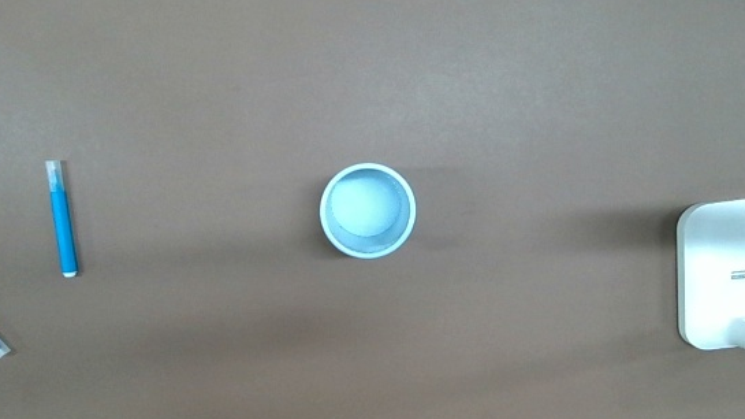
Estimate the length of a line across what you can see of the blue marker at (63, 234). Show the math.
True size ≈ 13.2 cm
Opposite edges: (53, 161), (70, 277)
Apparent size = √((70 - 53)² + (277 - 161)²) = 117 px
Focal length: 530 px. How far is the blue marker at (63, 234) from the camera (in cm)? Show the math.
Distance from the camera = focal length × true size / apparent size = 530 × 13.2 / 117 = 59.8 cm
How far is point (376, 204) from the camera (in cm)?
58.6
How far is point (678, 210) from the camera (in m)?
0.586
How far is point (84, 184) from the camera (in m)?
0.595
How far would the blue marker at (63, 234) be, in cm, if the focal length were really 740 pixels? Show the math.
Distance from the camera = focal length × true size / apparent size = 740 × 13.2 / 117 = 83.5 cm
